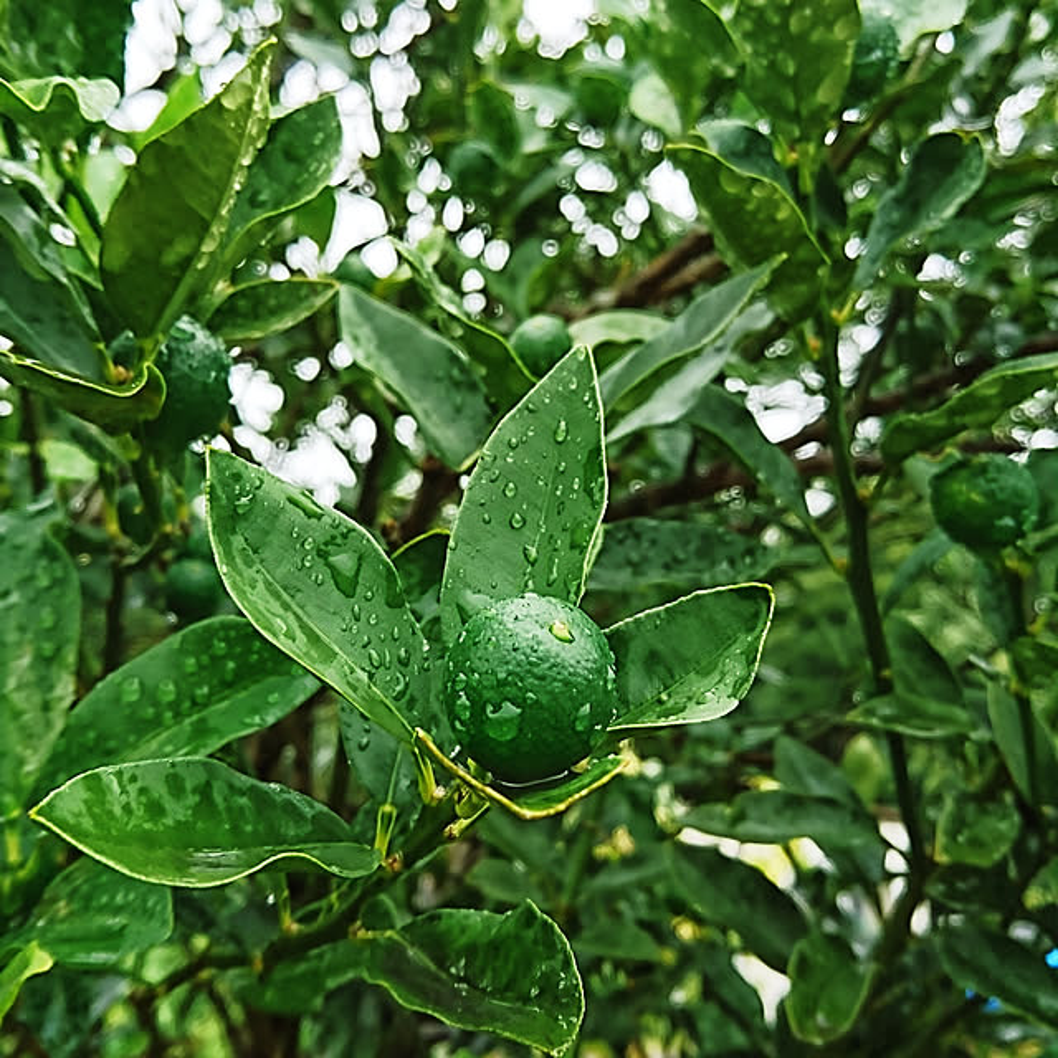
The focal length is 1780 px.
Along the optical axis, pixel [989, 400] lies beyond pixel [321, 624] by 3.8 inches.
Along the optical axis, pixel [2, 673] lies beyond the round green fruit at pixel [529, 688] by 3.7 inches.
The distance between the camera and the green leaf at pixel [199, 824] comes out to 12.8 inches.
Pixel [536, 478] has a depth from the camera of 13.5 inches.
